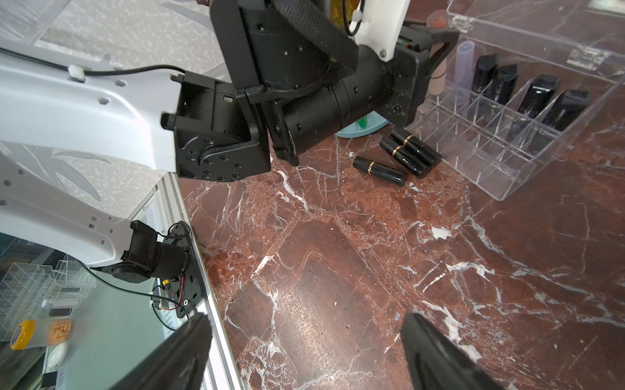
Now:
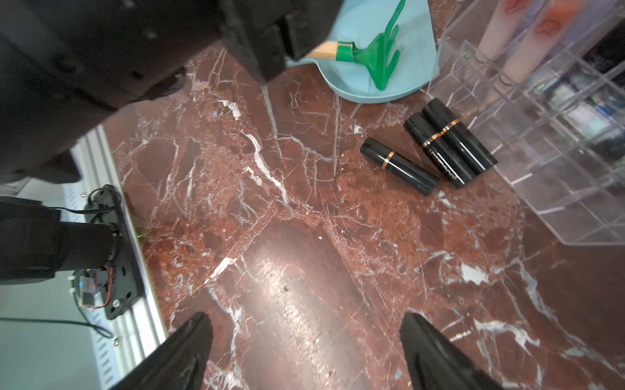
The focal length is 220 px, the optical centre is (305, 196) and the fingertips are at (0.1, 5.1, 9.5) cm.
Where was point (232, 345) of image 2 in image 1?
[272, 321]
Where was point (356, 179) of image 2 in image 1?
[353, 185]
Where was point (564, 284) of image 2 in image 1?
[503, 227]
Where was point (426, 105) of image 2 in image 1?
[392, 130]
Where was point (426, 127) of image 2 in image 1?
[392, 143]
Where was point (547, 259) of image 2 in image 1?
[489, 212]
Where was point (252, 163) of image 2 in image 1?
[282, 189]
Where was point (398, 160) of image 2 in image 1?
[378, 166]
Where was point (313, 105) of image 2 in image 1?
[321, 145]
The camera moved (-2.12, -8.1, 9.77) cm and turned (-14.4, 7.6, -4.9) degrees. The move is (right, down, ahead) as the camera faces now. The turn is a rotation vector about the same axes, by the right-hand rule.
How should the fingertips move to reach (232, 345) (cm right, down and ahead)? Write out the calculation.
Same point in image 1: (272, 321)
Lens distortion: small
Corrected for the turn = (272, 321) rotated by (14.4, -7.6, 4.9) degrees = (238, 254)
Shift in y = 254 - 345 = -91 px
Pixels from centre = 254 - 196 = 58 px
Depth = (focal length * move down - pixels from centre * move ahead) / shift = (220 * (-8.1) - 58 * 9.77) / (-91) = (-1782 - 566.66) / (-91) = -2348.66 / (-91) = 25.8 cm
Right of the camera ~ -8.5 cm
Down from the camera ~ 16.4 cm
Offset = (right, down, depth) - fingertips = (-8.5, 16.4, 25.8) - (0.1, 5.1, 9.5) = (-8.6, 11.3, 16.3) cm
If I closed now, would that point be between the fingertips? no
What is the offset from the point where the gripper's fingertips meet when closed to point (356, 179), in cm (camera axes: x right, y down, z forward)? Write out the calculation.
Same point in image 1: (353, 185)
Lens distortion: small
Corrected for the turn = (353, 185) rotated by (14.4, -7.6, 4.9) degrees = (328, 132)
Shift in y = 132 - 179 = -47 px
Pixels from centre = 132 - 196 = -64 px
Depth = (focal length * move down - pixels from centre * move ahead) / shift = (220 * (-8.1) - (-64) * 9.77) / (-47) = (-1782 - (-625.28)) / (-47) = -1156.72 / (-47) = 24.6 cm
Right of the camera = (x - centre x) * depth / focal length = (356 - 305) * 24.6 / 220 = 5.7 cm
Down from the camera = (y - centre y) * depth / focal length = (179 - 196) * 24.6 / 220 = -1.9 cm
Offset = (right, down, depth) - fingertips = (5.7, -1.9, 24.6) - (0.1, 5.1, 9.5) = (5.6, -7.0, 15.1) cm
If I closed now, would that point be between the fingertips? no
